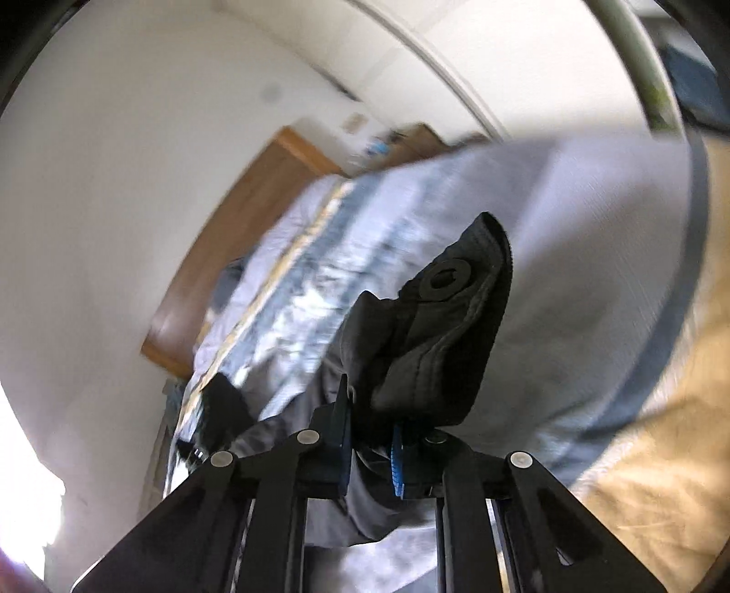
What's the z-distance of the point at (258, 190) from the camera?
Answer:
~1.49 metres.
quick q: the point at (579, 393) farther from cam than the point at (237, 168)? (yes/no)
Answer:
No.
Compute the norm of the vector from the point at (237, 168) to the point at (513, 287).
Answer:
~1.74 metres.
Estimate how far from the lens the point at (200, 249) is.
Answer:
~1.49 metres.
